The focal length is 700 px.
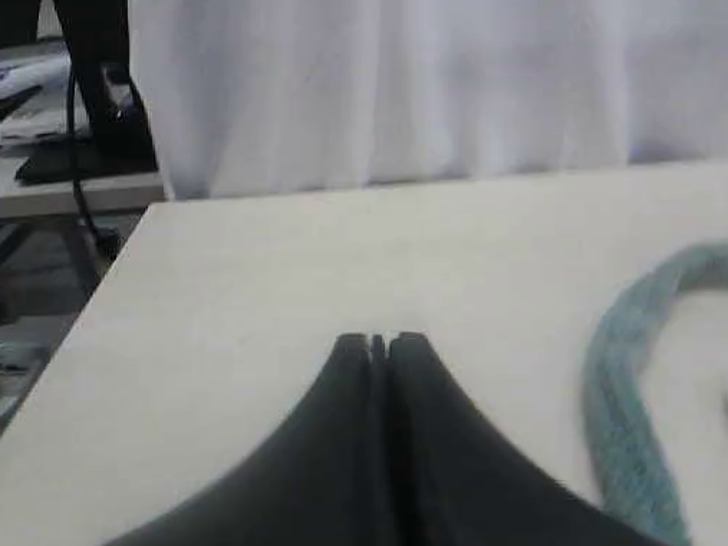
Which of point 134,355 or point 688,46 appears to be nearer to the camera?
point 134,355

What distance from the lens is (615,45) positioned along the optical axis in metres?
0.623

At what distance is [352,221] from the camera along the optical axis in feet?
2.080

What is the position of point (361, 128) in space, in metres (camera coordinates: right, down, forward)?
(-0.003, -0.137, 0.663)

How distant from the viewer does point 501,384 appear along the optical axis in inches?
17.05

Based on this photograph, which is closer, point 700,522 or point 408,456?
point 408,456

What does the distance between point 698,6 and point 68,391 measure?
0.595 m

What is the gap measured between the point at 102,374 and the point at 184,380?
5.9cm

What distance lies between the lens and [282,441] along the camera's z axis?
0.082 meters

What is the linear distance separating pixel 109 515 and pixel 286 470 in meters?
0.346

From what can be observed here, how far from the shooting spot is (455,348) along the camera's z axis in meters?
0.467

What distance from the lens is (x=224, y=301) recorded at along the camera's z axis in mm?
545

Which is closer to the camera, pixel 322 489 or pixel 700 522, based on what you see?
pixel 322 489

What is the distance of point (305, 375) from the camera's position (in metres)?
0.460

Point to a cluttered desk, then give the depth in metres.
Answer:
(20, 131), 0.870 metres

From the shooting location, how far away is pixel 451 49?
627 millimetres

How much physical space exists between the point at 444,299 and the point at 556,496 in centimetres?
44.8

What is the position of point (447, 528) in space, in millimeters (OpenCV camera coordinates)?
(7, 22, 62)
